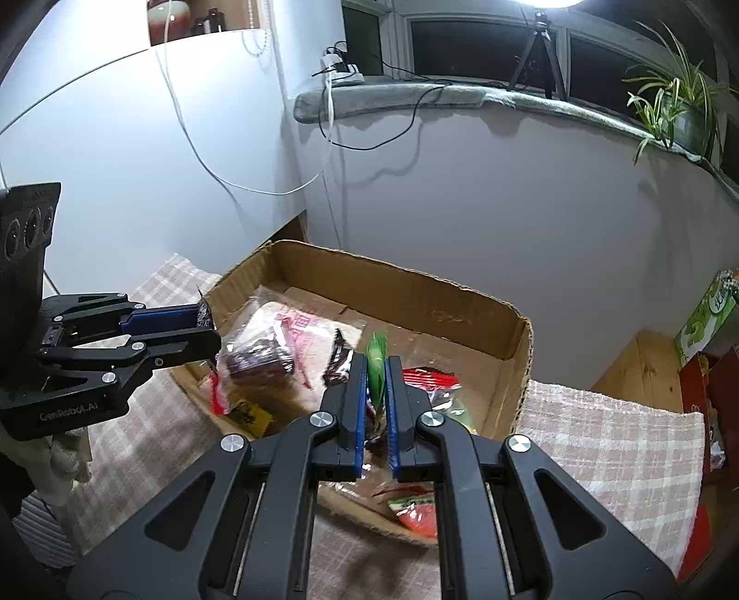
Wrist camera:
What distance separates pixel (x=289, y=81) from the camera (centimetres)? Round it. 53
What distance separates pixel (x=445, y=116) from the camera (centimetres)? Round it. 45
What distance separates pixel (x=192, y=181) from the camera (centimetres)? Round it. 43
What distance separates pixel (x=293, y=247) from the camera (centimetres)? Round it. 28
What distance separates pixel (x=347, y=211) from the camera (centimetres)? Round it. 71
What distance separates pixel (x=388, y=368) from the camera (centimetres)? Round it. 11
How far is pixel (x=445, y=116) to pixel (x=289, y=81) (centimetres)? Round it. 39
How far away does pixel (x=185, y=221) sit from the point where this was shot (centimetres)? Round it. 45
